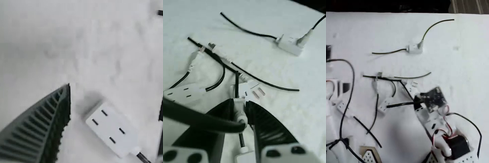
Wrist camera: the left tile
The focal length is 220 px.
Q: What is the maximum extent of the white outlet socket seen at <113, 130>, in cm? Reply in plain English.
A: Roughly 5.8 cm at its longest.
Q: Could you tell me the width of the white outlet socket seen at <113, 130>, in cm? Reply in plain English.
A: Approximately 3.1 cm.
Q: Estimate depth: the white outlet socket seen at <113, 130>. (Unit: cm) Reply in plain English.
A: Somewhere near 21.5 cm.
